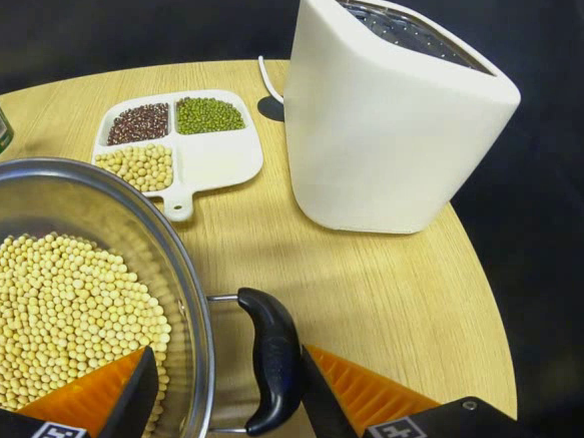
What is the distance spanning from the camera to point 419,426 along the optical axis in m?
0.07

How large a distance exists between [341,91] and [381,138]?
0.04 metres

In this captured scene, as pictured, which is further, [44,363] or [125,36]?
[125,36]

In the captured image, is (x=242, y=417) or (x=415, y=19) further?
(x=415, y=19)

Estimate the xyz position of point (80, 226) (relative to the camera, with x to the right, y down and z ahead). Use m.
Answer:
(-0.141, 0.006, 0.181)

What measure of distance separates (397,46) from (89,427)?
0.22 metres

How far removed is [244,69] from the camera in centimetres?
41.3

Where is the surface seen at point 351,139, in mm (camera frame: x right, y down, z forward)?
(34, -49, 172)

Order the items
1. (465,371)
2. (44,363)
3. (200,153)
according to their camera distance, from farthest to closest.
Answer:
(200,153), (465,371), (44,363)

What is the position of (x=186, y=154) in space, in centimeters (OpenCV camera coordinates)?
(-8.8, -6.3, 25.7)

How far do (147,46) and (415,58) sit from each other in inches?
17.54

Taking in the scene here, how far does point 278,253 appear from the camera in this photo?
22.8 centimetres

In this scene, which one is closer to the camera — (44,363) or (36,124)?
(44,363)

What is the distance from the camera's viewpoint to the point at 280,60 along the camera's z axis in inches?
17.64

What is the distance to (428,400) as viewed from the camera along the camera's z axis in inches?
3.55

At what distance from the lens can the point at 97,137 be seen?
25.5 cm

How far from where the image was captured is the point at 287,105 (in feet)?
0.97

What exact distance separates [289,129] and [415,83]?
154 millimetres

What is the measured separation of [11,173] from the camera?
14.5 cm

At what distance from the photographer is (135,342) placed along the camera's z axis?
157 mm

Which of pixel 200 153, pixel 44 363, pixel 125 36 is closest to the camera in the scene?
pixel 44 363

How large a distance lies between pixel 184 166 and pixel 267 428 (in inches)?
8.67

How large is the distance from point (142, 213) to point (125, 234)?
35 millimetres
